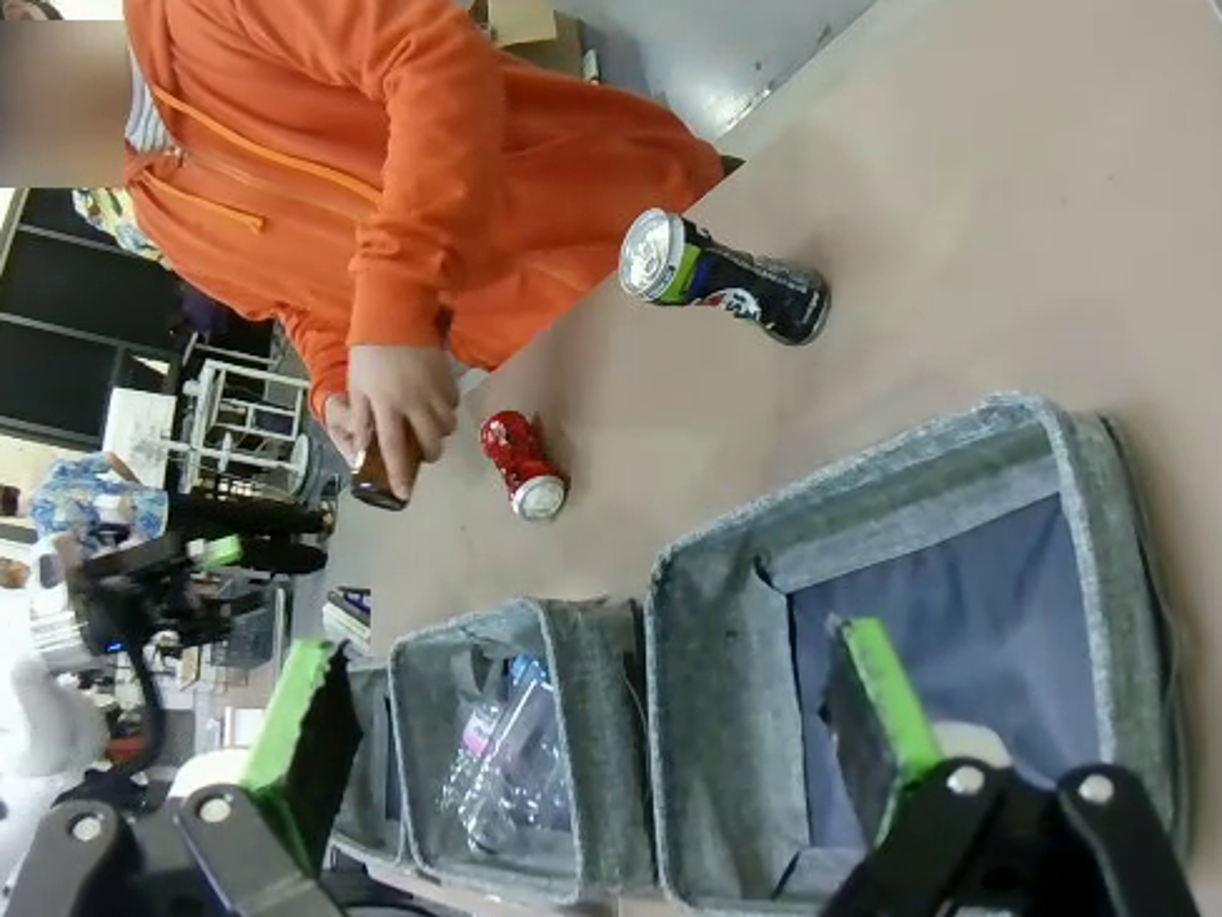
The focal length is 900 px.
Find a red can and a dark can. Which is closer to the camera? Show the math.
Red can: at (517, 464), depth ≈ 84.5 cm
Dark can: at (722, 279), depth ≈ 53.9 cm
Compare the depths: 53.9 < 84.5
Answer: dark can
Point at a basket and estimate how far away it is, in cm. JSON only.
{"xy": [1123, 625], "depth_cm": 29.3}
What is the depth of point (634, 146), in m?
0.953
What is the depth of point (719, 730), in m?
0.518
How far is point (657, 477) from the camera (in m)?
0.701
